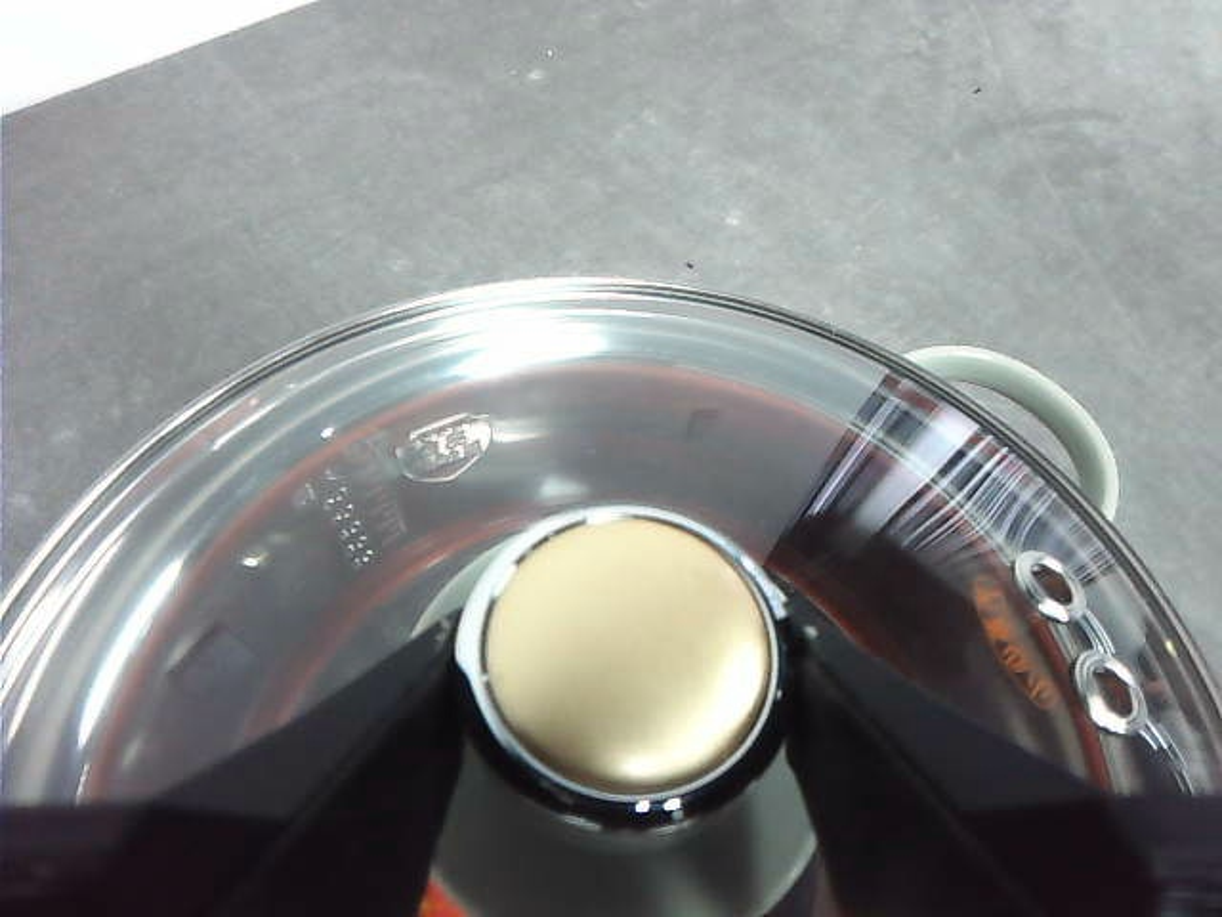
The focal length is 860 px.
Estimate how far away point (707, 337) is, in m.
0.20
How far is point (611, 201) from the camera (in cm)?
44.9
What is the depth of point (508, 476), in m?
0.19
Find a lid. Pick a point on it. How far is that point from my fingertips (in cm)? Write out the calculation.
Where the fingertips would meet: pixel (624, 634), depth ~ 13.3 cm
Lid: pixel (277, 539), depth ~ 17.6 cm
Forward = object depth - fingertip depth = 17.6 - 13.3 = 4.3 cm
Right of the fingertips ~ -7.0 cm
Down from the fingertips ~ -1.1 cm
Straight-line distance = sqrt(forward**2 + right**2 + down**2) = sqrt(4.3**2 + (-7.0)**2 + (-1.1)**2) = 8.3 cm
